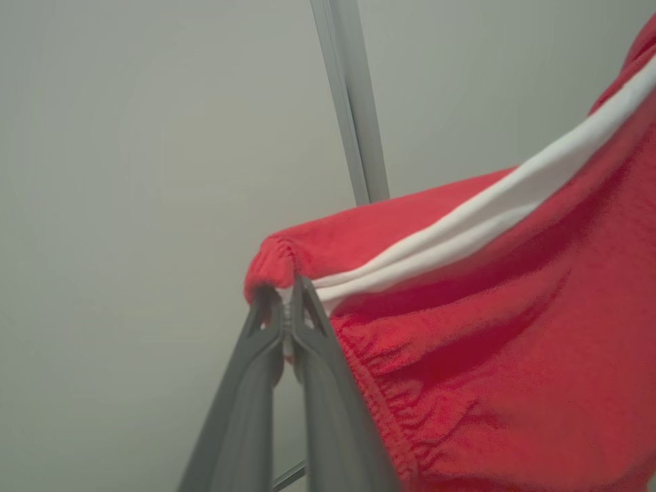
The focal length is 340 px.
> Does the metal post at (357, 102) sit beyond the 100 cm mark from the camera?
no
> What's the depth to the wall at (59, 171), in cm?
around 31.0 cm
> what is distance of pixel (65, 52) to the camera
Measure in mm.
around 292 mm
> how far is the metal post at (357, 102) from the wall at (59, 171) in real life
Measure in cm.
around 38.2 cm
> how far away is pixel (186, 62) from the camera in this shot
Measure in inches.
around 14.0 in
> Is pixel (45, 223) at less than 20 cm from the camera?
no
